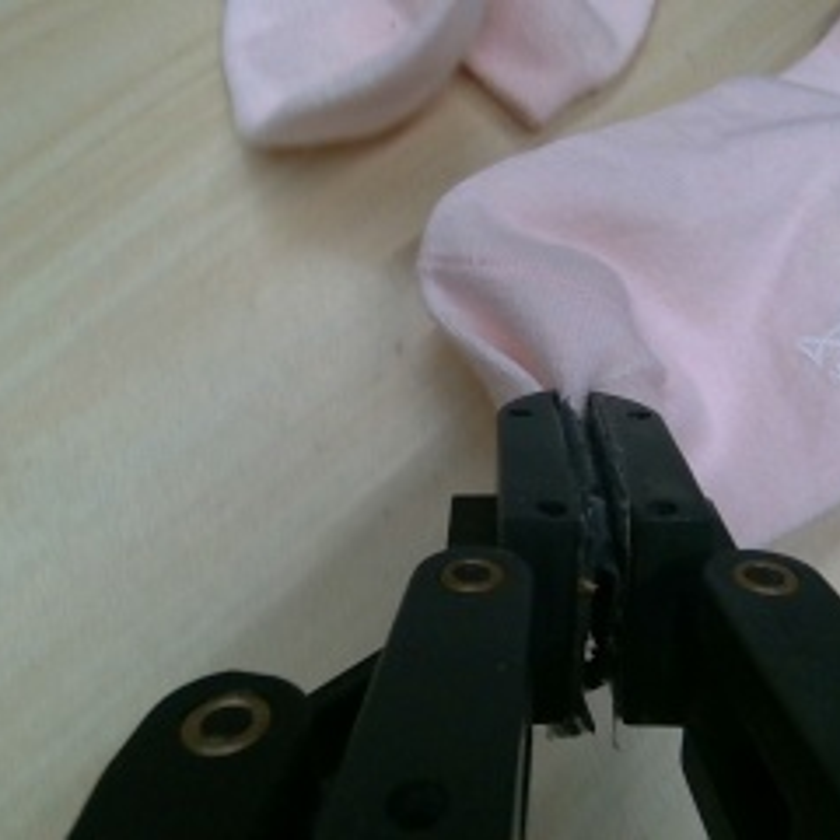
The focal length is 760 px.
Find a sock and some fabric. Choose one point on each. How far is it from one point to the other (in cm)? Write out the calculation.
Sock: pixel (750, 260), depth ≈ 12.6 cm
Fabric: pixel (341, 64), depth ≈ 14.5 cm
Offset in the image plane ≈ 8.4 cm
Depth offset = 14.5 − 12.6 = 1.9 cm
Distance = √(offset in the image plane² + depth offset²) = √(8.4² + 1.9²) = 8.6 cm
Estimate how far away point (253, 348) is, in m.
0.129
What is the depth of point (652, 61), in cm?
16.0
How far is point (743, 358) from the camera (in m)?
0.120
